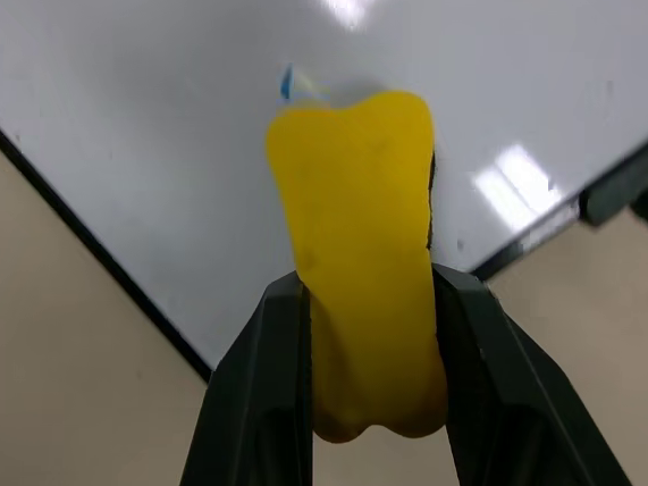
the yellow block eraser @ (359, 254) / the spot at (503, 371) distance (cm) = 3.1
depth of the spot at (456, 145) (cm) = 10.7
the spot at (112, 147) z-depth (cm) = 12.0
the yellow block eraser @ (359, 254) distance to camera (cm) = 8.3
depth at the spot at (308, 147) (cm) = 8.8
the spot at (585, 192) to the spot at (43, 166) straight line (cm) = 14.0
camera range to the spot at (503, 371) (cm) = 6.4
